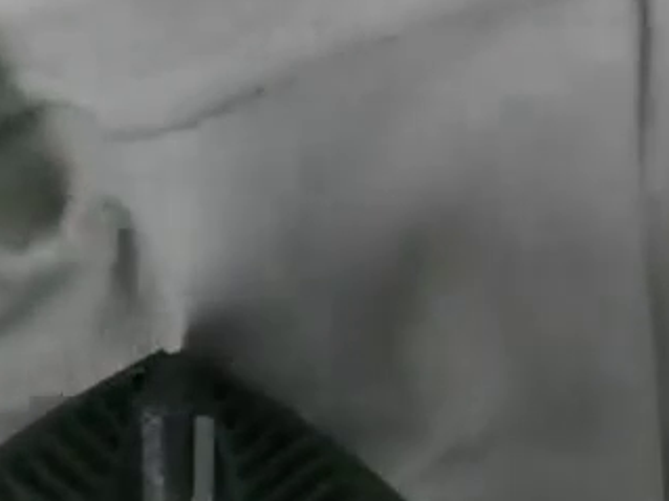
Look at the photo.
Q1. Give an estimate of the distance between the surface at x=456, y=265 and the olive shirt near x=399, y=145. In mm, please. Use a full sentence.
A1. The olive shirt near x=399, y=145 lies at a distance from the surface at x=456, y=265 of about 17 mm.

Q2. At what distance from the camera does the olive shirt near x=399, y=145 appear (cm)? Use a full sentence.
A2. The distance between the lens and the olive shirt near x=399, y=145 is 11.1 cm.

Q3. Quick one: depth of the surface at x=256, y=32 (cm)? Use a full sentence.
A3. Along the camera's viewing axis, the surface at x=256, y=32 is 10.5 cm out.

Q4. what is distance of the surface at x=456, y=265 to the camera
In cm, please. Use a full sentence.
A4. The surface at x=456, y=265 lies at roughly 11.8 cm from the camera.

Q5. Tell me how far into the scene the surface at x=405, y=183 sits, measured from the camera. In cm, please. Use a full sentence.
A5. The distance between the lens and the surface at x=405, y=183 is 11.3 cm.

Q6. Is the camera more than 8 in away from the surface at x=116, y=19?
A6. no

